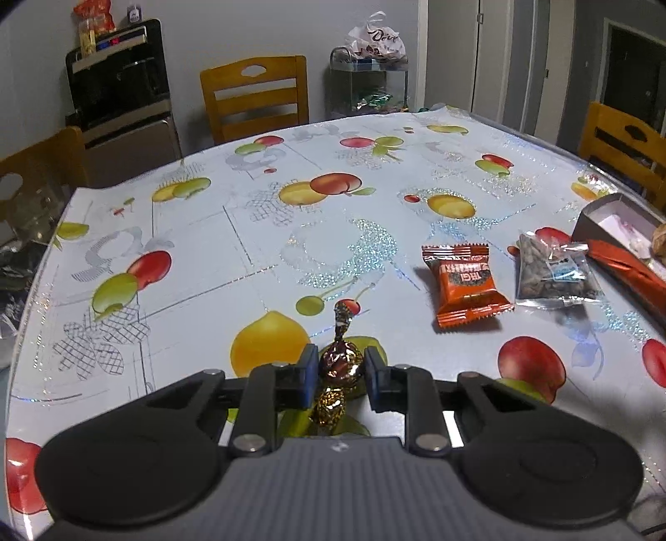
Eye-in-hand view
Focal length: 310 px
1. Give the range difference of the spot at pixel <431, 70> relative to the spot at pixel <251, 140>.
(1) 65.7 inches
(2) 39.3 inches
1
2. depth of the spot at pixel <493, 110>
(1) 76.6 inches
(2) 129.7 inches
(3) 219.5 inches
1
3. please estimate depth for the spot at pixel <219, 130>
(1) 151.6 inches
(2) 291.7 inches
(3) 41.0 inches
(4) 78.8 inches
3
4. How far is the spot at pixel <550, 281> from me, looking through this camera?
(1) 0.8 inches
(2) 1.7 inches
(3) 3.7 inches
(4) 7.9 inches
4
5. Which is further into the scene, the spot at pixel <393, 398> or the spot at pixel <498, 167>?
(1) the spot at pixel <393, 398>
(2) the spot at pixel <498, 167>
2
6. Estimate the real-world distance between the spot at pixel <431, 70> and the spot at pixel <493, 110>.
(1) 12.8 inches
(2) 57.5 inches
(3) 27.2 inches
3
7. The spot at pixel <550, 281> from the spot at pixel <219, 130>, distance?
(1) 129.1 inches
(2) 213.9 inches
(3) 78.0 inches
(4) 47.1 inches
4
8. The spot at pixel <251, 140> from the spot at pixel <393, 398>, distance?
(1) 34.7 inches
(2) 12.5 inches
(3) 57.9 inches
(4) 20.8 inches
4
